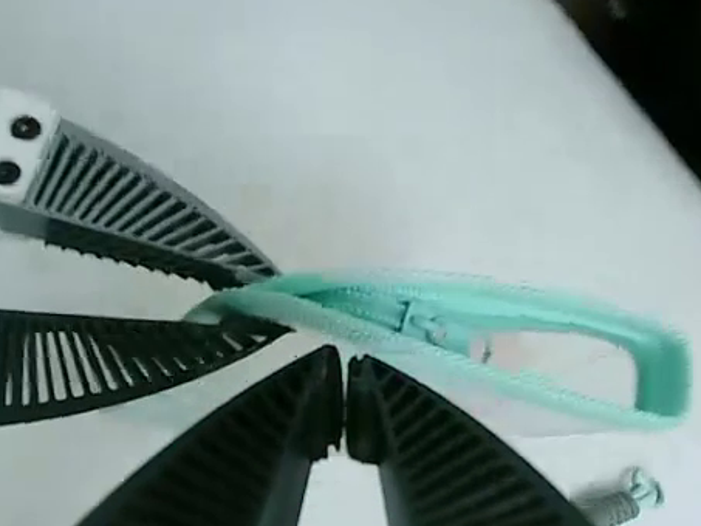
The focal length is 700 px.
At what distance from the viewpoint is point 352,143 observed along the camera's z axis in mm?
431

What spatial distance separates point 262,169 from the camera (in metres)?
0.41

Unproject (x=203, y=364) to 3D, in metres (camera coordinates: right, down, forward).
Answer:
(-0.039, 0.027, 0.187)

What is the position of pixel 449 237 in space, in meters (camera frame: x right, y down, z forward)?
(0.060, -0.016, 0.427)

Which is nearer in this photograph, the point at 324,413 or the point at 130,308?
the point at 324,413

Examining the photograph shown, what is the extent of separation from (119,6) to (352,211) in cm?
18.2

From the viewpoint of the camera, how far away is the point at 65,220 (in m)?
0.17

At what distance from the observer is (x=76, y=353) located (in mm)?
166

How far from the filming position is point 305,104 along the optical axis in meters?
0.43

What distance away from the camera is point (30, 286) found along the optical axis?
342 mm

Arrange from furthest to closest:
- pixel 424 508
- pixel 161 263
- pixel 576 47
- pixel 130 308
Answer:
pixel 576 47 > pixel 130 308 > pixel 161 263 > pixel 424 508

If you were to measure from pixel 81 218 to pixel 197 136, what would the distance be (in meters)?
0.24

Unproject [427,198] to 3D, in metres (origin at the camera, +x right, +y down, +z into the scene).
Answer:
(0.048, -0.040, 0.432)

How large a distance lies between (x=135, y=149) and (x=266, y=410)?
30.4cm

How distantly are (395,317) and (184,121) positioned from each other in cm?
25.5

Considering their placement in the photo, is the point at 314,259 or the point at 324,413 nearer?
the point at 324,413

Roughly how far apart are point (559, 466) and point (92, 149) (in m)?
0.32

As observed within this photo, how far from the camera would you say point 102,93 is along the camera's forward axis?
391 mm

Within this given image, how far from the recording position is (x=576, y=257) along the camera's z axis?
1.479 feet

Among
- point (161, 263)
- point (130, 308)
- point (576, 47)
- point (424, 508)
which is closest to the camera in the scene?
point (424, 508)

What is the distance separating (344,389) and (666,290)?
38.9cm

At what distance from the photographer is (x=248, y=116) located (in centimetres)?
41.5
